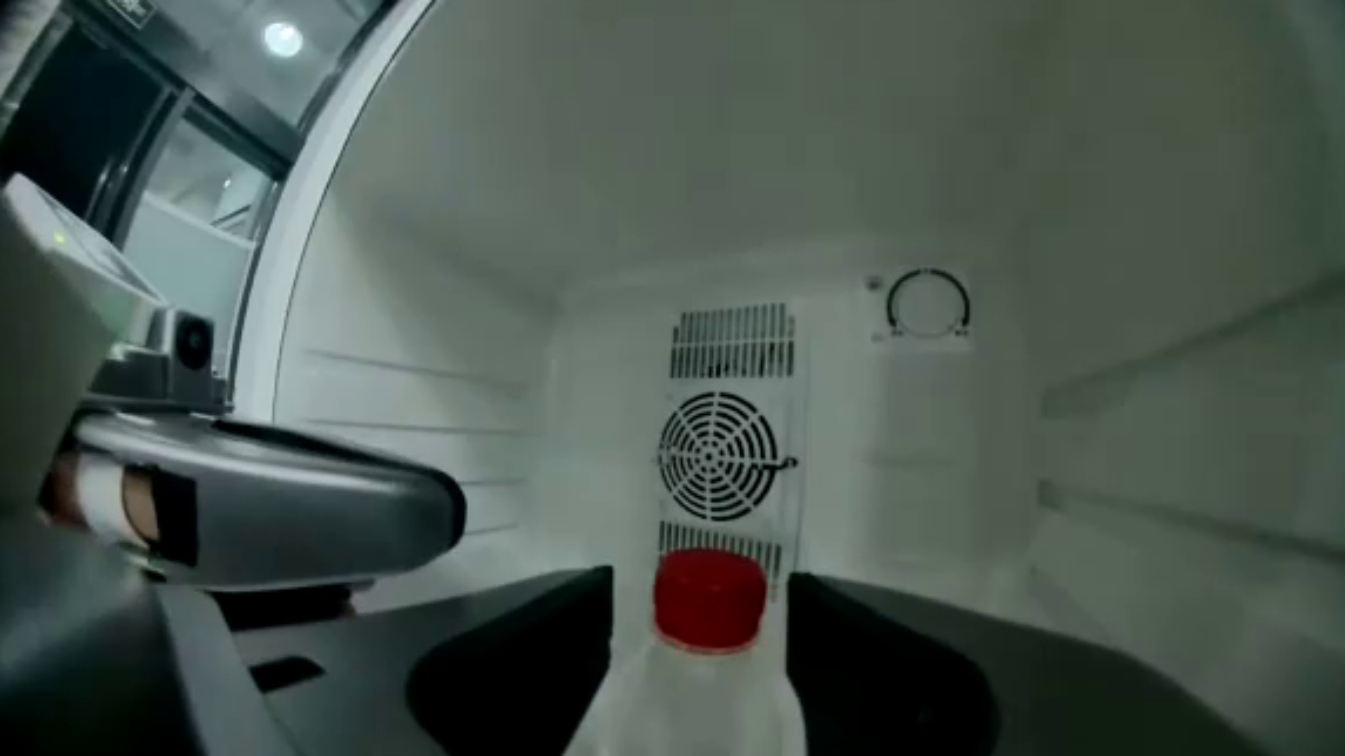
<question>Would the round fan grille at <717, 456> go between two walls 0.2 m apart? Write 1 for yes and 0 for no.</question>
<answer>1</answer>
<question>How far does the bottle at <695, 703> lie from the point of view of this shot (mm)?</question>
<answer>197 mm</answer>
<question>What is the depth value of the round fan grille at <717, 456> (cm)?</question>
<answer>20.7 cm</answer>
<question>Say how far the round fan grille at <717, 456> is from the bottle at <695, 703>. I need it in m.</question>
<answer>0.172 m</answer>
